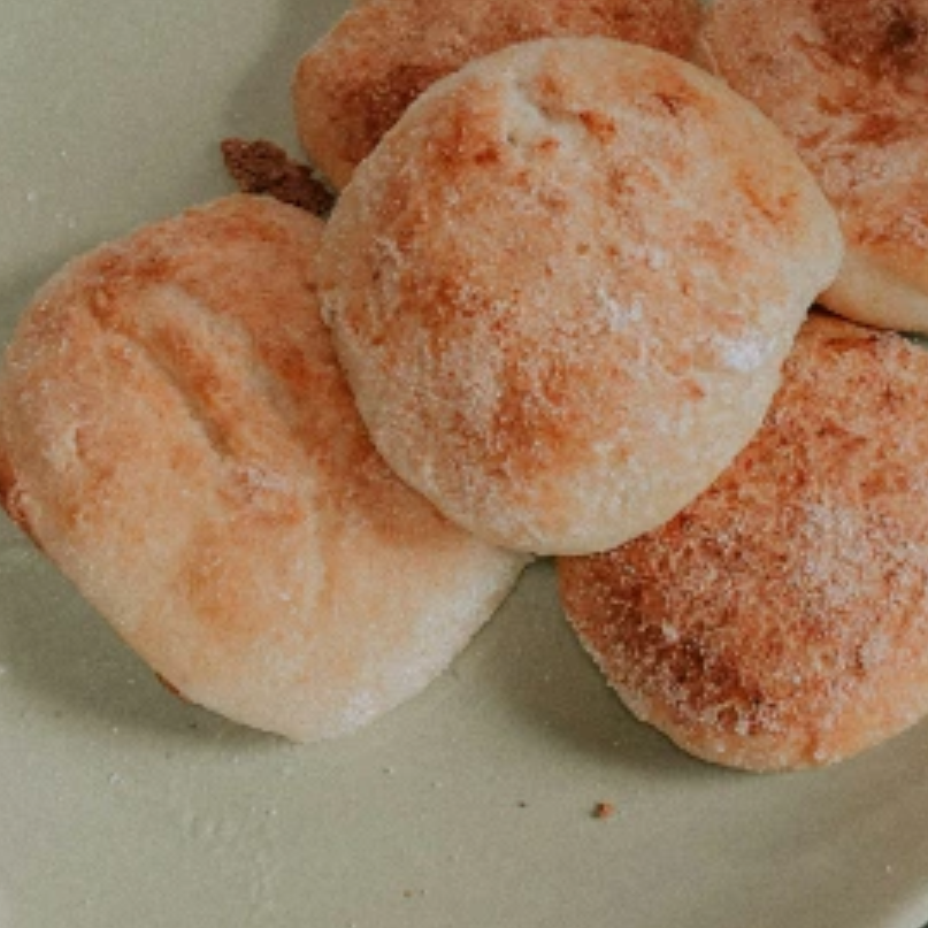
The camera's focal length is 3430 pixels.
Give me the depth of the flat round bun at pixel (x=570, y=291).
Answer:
About 18.3 in
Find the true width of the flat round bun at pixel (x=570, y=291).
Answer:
About 2.7 in
